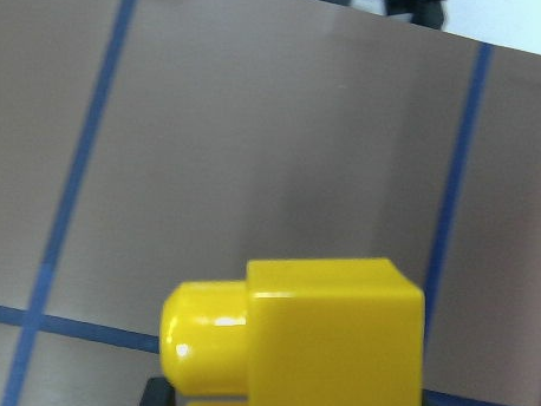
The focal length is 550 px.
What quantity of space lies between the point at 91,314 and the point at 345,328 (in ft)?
0.818

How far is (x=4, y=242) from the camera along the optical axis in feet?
1.095

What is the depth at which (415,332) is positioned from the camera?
12.6 cm

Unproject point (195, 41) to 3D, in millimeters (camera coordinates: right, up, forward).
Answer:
(-50, 107, 360)

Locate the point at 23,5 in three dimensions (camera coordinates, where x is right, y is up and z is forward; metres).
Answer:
(-0.161, 0.129, 0.349)

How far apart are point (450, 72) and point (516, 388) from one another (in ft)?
0.701

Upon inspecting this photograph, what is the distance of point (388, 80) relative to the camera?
1.225ft

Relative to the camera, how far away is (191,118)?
1.166ft

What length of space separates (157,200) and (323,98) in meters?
0.128

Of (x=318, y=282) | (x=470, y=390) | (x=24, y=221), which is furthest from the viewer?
(x=470, y=390)

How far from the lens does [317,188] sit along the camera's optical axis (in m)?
0.361

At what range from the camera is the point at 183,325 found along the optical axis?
0.134 meters

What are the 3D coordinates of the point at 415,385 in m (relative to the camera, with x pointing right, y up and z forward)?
(0.033, -0.042, 0.128)

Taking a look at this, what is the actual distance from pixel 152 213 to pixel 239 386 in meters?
0.226

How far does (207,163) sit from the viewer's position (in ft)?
1.161

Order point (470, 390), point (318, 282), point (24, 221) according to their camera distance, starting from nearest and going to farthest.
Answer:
point (318, 282), point (24, 221), point (470, 390)

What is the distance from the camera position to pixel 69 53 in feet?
1.147

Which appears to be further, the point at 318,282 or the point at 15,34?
the point at 15,34

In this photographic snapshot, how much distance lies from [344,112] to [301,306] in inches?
10.21

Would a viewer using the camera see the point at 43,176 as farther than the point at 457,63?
No

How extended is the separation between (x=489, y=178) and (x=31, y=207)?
300mm

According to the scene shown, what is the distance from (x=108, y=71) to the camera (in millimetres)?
353

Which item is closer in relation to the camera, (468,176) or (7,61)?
(7,61)
